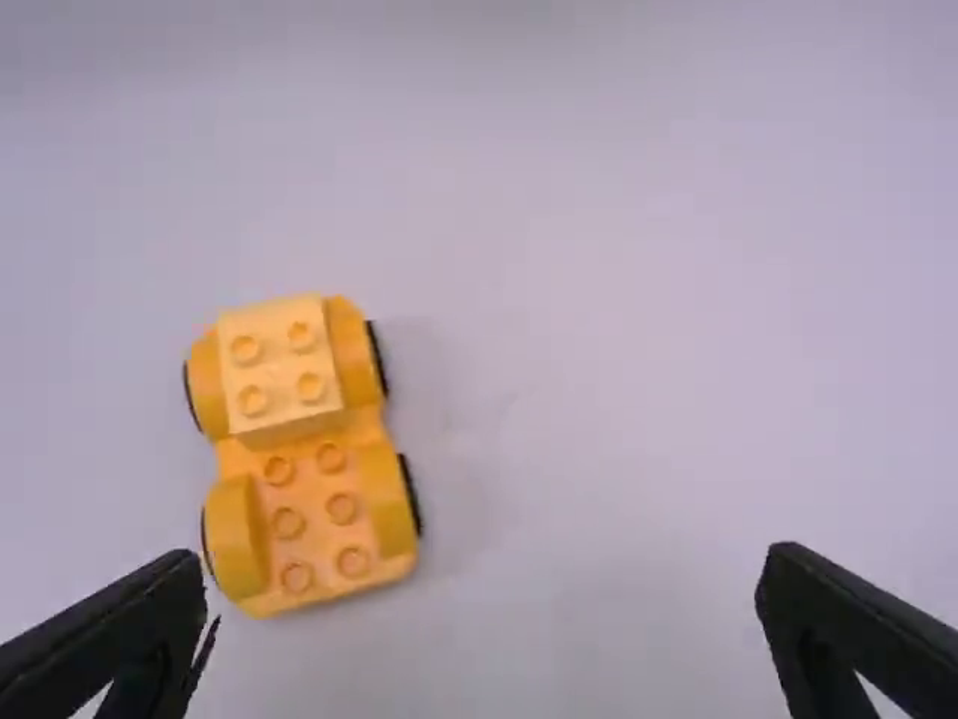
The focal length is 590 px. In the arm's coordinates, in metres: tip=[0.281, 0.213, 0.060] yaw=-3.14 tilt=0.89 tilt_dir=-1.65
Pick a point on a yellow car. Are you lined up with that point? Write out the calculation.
Yellow car: at (307, 451)
Going straight down, the gripper lands at: (456, 609)
Offset right in the image ≈ -0.047 m
Offset up in the image ≈ 0.043 m
Image right, in the arm's axes = (cos(yaw), sin(yaw)) = (cos(-3.14), sin(-3.14)) = (-1.000, -0.002)
Image up, in the arm's axes = (-sin(yaw), cos(yaw)) = (0.002, -1.000)
Move = offset right × image right + offset up × image up = -0.047 × (-1.000, -0.002) + 0.043 × (0.002, -1.000) = (0.047, -0.043) m
Goal = tip + move = (0.281, 0.213) + (0.047, -0.043) = (0.328, 0.170) m
Length of the move = √(0.047² + (-0.043)²) = 0.064 m
Lined up (within 0.02 m)? 0.064 ≥ 0.02, so no
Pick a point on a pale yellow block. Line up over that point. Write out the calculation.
Pale yellow block: at (280, 361)
Going straight down, the gripper lands at: (456, 609)
Offset right in the image ≈ -0.055 m
Offset up in the image ≈ 0.065 m
Image right, in the arm's axes = (cos(yaw), sin(yaw)) = (cos(-3.14), sin(-3.14)) = (-1.000, -0.002)
Image up, in the arm's axes = (-sin(yaw), cos(yaw)) = (0.002, -1.000)
Move = offset right × image right + offset up × image up = -0.055 × (-1.000, -0.002) + 0.065 × (0.002, -1.000) = (0.055, -0.065) m
Goal = tip + move = (0.281, 0.213) + (0.055, -0.065) = (0.336, 0.148) m
Length of the move = √(0.055² + (-0.065)²) = 0.085 m
Lined up before the move (within 0.02 m)? 0.085 ≥ 0.02, so no
